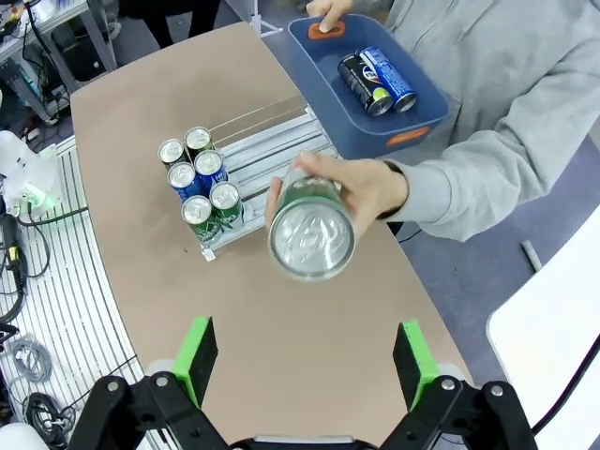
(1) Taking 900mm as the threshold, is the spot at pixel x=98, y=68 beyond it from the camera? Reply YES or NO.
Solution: YES
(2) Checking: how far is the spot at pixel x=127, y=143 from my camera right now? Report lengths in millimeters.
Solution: About 747mm
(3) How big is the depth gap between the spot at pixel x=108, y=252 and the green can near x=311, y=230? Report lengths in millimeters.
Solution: About 469mm
